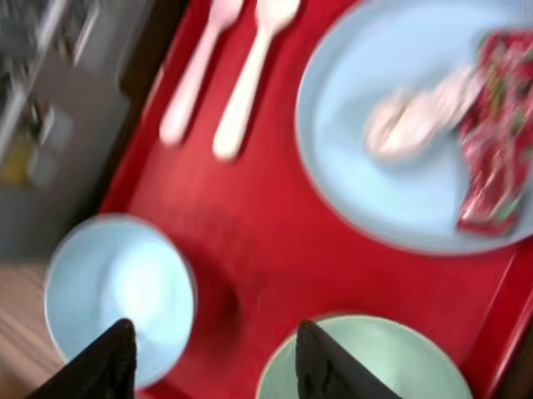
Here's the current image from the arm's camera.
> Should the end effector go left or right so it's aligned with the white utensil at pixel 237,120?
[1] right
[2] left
[1]
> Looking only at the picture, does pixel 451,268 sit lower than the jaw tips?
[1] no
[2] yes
[1]
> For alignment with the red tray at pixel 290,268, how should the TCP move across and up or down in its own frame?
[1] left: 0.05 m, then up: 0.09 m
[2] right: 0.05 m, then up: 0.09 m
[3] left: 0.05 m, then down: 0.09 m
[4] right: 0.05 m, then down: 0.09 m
[4]
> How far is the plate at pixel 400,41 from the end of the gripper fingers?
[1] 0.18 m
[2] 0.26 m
[2]
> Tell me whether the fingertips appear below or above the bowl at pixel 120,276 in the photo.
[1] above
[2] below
[2]
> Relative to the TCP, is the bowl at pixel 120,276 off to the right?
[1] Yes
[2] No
[2]
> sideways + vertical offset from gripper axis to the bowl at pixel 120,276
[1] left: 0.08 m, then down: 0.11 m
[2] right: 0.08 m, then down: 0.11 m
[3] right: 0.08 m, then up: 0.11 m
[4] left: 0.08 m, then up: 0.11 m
[1]
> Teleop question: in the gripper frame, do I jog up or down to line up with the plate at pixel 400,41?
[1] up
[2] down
[1]
